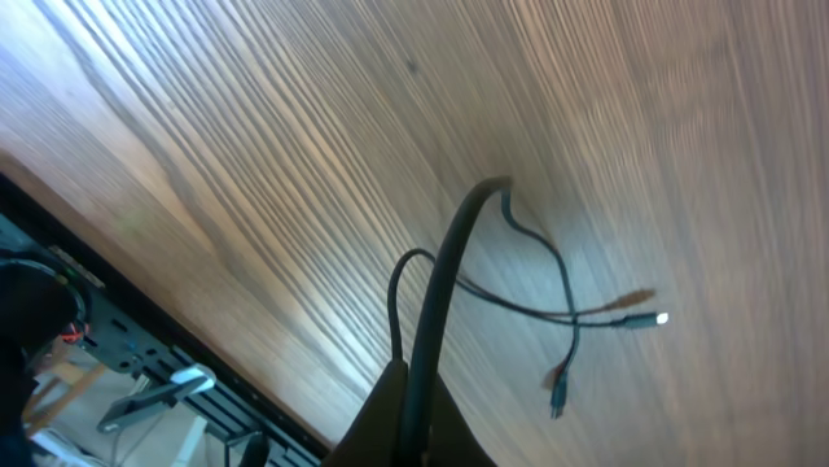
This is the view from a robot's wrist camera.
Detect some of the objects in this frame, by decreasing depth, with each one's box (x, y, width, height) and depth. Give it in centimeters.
1. black cable: [501, 191, 79, 228]; 40.0 cm
2. black cable: [387, 248, 244, 110]; 33.3 cm

